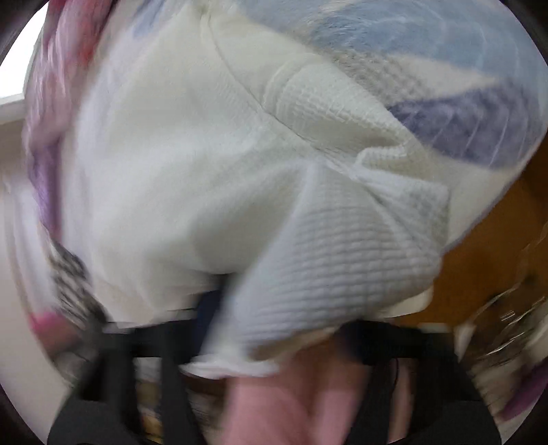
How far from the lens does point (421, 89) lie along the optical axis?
3.11 inches

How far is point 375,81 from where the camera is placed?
9.0 cm

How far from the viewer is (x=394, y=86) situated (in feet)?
0.282

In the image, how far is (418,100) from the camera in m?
0.082

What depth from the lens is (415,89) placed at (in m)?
0.081

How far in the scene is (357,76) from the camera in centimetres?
9.2
